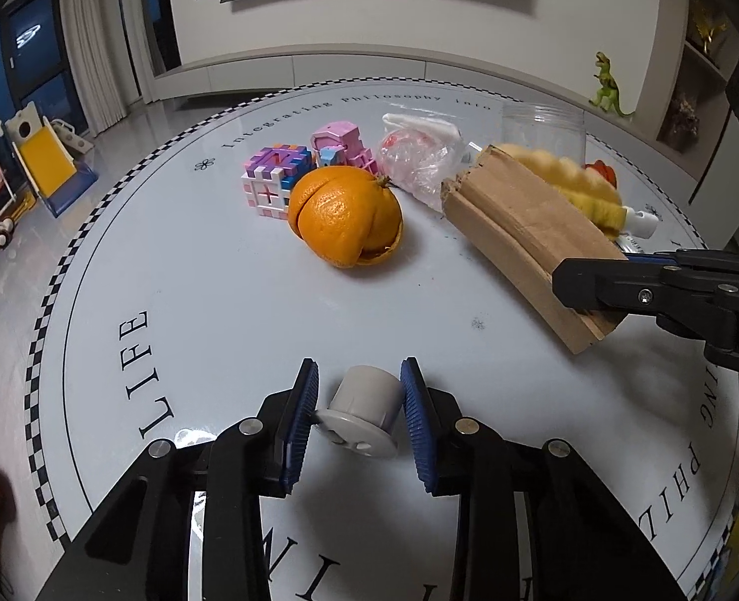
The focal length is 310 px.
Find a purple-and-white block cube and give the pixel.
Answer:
(273, 178)

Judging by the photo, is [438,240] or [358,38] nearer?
[438,240]

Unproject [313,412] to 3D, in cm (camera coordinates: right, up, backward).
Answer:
(-1.8, -3.6, -9.4)

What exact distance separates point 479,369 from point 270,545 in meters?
0.124

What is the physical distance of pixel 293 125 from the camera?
0.308 meters

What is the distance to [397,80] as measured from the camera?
44.7cm

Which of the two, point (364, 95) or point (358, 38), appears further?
point (358, 38)

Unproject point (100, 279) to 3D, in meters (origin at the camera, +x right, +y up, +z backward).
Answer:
(-0.207, 0.016, -0.169)

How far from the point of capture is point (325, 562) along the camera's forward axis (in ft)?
0.286

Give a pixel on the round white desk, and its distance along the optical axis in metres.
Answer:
(200, 302), 0.160 metres

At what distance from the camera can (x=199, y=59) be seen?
1.465 metres

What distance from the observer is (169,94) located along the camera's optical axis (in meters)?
1.465

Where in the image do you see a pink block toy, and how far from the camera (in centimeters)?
(340, 143), 18.8 centimeters

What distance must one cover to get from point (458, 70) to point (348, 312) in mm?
1207

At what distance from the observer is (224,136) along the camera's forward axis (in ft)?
0.990

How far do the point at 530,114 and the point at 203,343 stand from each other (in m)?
0.290

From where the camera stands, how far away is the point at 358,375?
0.103 m

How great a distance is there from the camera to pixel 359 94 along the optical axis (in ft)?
1.261

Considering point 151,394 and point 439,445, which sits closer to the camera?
point 439,445

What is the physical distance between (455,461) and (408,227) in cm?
15.7
